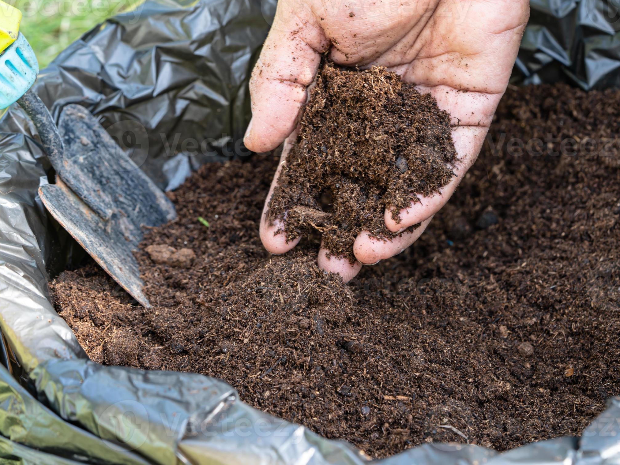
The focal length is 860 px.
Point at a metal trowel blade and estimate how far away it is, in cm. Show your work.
Pixel: (110, 192)
Edge pixels: (68, 105), (148, 307)
Apparent size = √((148 − 68)² + (307 − 105)²) = 217 px
Real size ≈ 10.5 cm
Depth = focal length × real size / apparent size = 860 × 10.5 / 217 = 41.6 cm
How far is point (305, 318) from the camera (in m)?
0.35
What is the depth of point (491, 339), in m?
0.37
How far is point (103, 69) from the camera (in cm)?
43.7
